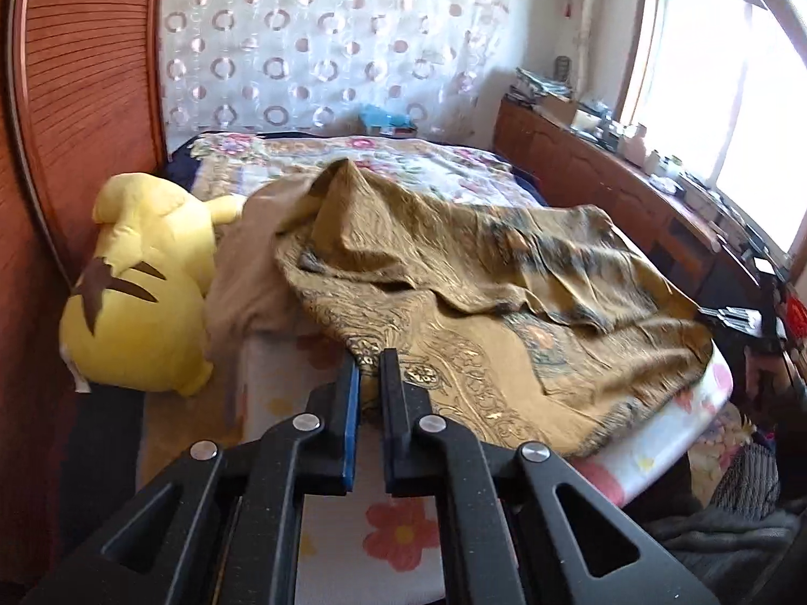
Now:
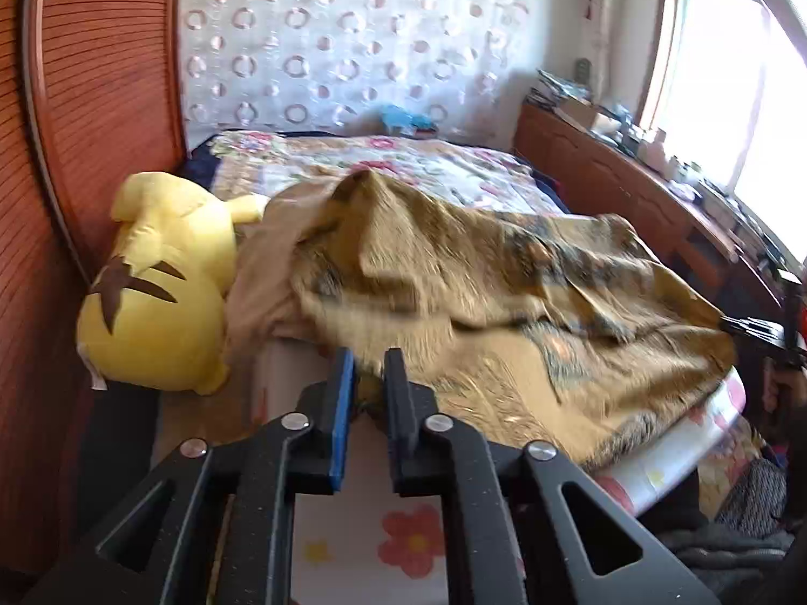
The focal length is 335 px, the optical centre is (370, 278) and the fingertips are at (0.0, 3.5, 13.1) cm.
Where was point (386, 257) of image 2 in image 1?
[366, 238]
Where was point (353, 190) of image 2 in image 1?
[331, 178]
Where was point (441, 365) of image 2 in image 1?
[424, 353]
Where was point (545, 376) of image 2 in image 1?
[528, 365]
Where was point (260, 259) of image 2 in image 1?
[238, 255]
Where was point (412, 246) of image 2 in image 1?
[390, 231]
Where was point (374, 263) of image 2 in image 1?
[355, 242]
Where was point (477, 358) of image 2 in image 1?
[459, 346]
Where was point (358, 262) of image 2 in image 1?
[339, 240]
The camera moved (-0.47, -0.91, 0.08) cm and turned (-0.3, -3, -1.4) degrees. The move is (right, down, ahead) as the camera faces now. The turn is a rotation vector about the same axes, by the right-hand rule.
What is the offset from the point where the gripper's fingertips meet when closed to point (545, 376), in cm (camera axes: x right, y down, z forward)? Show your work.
In image 1: (528, 365)
Lens distortion: too large to triangulate
Depth by eye ≈ 25.2 cm
Right of the camera ≈ 15.1 cm
Down from the camera ≈ 8.5 cm
From the fingertips = (right, down, depth) − fingertips = (15.1, 8.5, 25.2) − (0.0, 3.5, 13.1) = (15.1, 5.0, 12.1) cm
Between the fingers? no
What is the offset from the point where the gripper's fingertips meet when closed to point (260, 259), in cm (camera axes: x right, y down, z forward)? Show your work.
In image 1: (238, 255)
Lens distortion: small
Without the rotation = (238, 255) rotated by (0.3, 3, 1.4) degrees = (258, 251)
Parallax in y = 251 − 259 = -8 px, too small to triangulate
Depth by eye ≈ 33.3 cm
Right of the camera ≈ -11.4 cm
Down from the camera ≈ -2.0 cm
From the fingertips = (right, down, depth) − fingertips = (-11.4, -2.0, 33.3) − (0.0, 3.5, 13.1) = (-11.4, -5.5, 20.2) cm
Between the fingers? no
